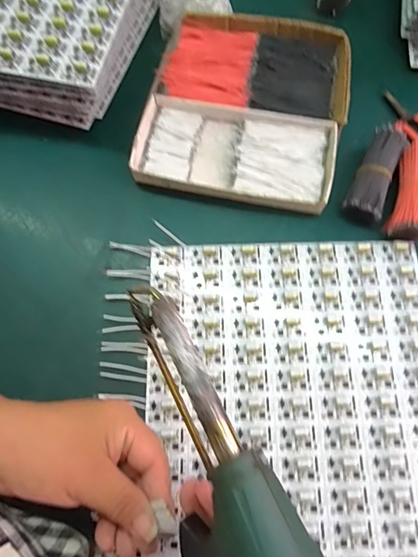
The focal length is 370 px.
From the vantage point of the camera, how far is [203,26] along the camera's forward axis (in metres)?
0.409

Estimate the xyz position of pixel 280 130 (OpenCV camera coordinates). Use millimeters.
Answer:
(71, -146, 374)

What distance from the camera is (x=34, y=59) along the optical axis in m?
0.341

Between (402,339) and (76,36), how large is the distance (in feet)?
1.299

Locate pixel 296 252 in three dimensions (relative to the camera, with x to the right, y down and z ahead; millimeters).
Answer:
(80, -23, 342)

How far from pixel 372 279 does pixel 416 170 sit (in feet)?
0.338

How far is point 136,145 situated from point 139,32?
16.4cm

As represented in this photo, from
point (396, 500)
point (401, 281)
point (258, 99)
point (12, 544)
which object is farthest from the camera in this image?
point (258, 99)

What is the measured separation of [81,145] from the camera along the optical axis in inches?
15.29

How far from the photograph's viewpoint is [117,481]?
21.1cm

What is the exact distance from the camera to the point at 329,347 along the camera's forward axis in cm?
31.3

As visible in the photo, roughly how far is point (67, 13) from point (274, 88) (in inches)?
8.10

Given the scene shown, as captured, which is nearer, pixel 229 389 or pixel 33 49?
pixel 229 389

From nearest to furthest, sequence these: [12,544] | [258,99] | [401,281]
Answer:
[12,544] < [401,281] < [258,99]

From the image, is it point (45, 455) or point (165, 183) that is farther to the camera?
point (165, 183)

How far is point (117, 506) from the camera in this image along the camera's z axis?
209mm

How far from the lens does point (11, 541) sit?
19.8cm

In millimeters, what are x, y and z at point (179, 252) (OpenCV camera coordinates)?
(-27, -24, 344)

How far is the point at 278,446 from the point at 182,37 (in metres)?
0.407

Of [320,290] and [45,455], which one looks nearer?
[45,455]

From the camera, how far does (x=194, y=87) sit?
15.43 inches

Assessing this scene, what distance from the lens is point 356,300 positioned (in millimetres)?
326

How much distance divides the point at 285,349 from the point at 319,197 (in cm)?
14.3
